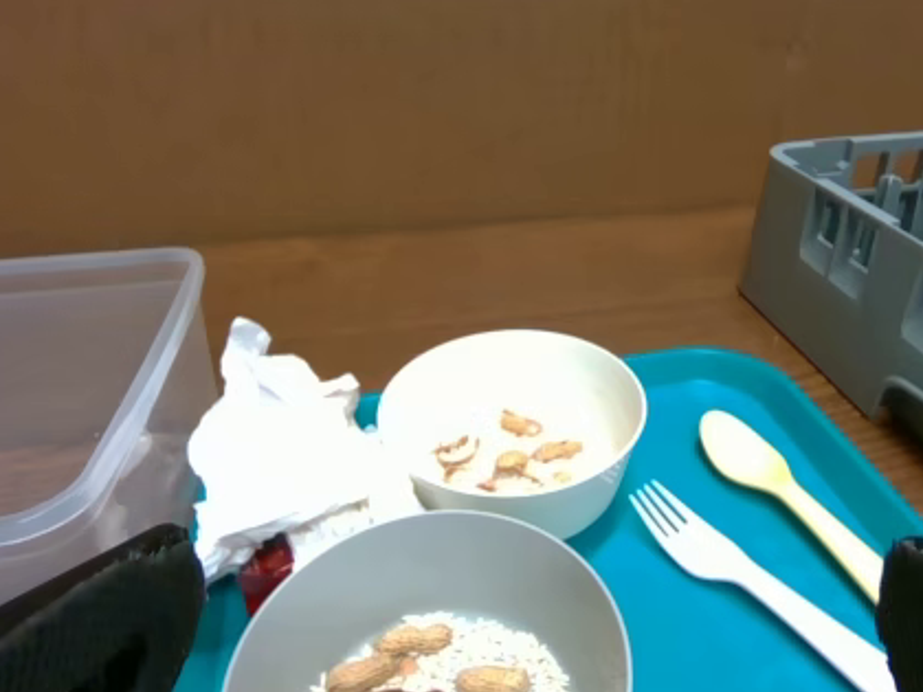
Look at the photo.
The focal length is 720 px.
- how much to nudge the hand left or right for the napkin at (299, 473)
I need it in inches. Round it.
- 4 in left
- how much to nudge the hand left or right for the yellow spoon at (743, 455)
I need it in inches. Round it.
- 4 in right
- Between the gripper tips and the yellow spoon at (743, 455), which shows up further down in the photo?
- the gripper tips
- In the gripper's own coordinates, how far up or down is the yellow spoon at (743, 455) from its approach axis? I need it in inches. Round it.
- 6 in down
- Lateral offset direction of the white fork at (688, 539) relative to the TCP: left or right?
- right
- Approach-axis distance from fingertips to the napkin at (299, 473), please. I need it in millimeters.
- about 146 mm
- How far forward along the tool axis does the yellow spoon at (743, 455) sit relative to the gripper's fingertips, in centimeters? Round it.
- about 21 cm
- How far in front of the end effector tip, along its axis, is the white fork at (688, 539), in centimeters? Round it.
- about 16 cm
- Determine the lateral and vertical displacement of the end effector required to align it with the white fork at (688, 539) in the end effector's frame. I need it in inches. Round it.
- 2 in right, then 6 in down
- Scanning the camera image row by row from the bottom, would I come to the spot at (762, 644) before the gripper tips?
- yes
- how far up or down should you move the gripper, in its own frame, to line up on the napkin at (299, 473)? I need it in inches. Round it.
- 4 in down
